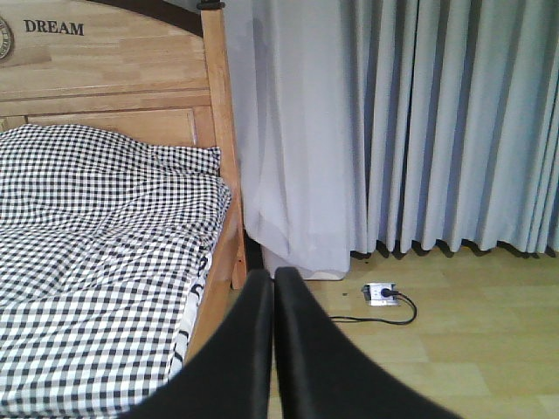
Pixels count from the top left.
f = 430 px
depth to point (296, 142): 155 cm
point (217, 230) z distance from camera: 119 cm
point (510, 147) range from camera: 165 cm
point (376, 73) distance from viewpoint: 157 cm
point (339, 390)/point (351, 41) closer to camera: Point (339, 390)
depth at point (387, 90): 160 cm
